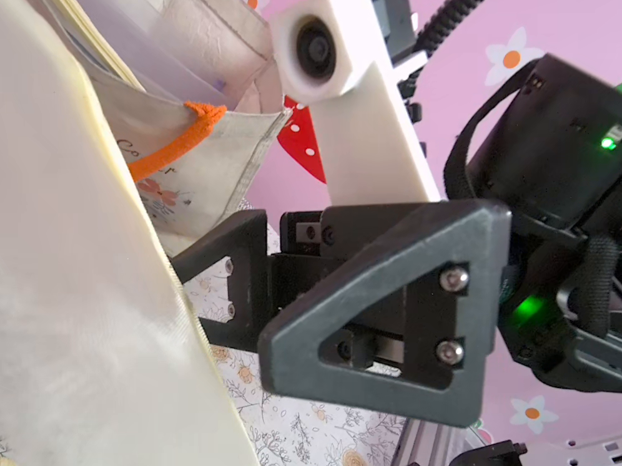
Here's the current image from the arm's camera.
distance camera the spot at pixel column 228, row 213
About 451 mm
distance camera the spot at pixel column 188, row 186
About 401 mm
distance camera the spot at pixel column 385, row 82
About 143 mm
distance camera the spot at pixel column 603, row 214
About 188 mm
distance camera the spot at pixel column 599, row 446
About 361 mm
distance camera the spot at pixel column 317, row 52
About 150 mm
